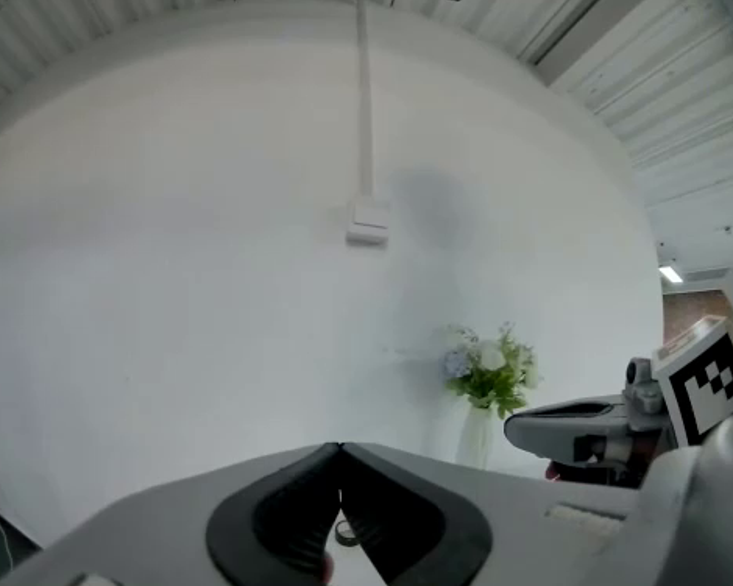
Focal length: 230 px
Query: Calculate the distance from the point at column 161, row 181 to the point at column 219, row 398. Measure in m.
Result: 0.51 m
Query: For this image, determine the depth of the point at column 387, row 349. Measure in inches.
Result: 18 in
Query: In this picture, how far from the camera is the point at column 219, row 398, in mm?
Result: 372 mm
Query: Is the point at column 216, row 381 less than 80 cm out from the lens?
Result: yes
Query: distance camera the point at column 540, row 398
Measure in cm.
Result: 55 cm
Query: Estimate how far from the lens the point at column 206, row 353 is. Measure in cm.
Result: 38 cm
